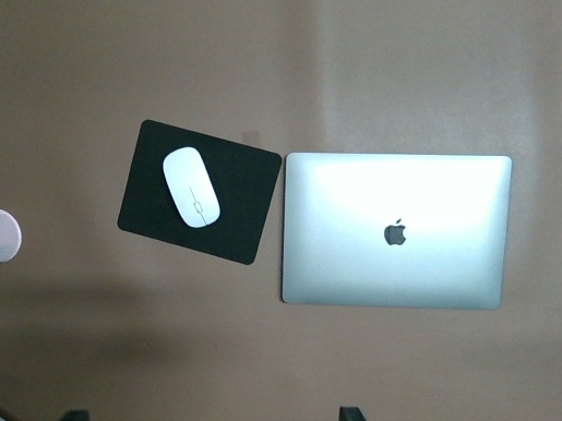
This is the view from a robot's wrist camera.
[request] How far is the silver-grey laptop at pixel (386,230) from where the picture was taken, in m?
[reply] 0.582 metres
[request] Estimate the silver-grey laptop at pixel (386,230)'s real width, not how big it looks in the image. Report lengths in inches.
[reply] 8.2 inches
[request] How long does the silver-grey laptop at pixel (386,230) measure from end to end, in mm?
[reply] 299 millimetres
